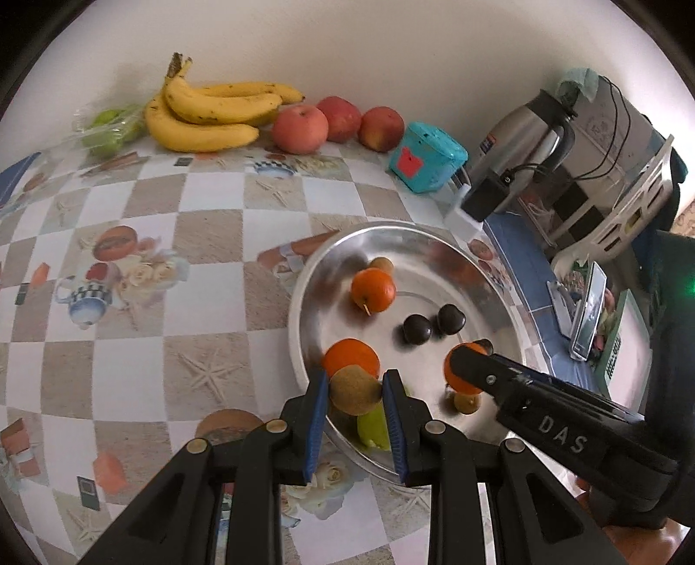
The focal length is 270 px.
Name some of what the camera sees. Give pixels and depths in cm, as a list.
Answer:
- brown kiwi (354, 390): 11.6 cm

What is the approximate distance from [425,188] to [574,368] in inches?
14.86

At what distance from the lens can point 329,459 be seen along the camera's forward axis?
0.160 meters

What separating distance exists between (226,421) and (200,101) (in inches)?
13.00

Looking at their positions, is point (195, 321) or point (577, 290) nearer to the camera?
point (195, 321)

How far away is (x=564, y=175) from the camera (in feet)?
1.835

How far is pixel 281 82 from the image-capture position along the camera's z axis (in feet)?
0.977

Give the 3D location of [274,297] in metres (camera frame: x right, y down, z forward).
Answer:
(-0.061, -0.006, 0.203)

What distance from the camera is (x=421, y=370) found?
0.719 feet

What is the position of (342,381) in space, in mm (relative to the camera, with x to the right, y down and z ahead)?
(-4, 34, 119)

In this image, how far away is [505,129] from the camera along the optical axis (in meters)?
0.337

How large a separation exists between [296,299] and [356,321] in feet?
0.204

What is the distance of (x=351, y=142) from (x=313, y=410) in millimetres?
407

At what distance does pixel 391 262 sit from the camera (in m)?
0.235

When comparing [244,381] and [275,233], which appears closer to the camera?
[244,381]

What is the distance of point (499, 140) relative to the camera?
1.148 ft

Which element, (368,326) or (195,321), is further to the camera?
(368,326)

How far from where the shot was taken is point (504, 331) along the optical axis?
0.249 meters
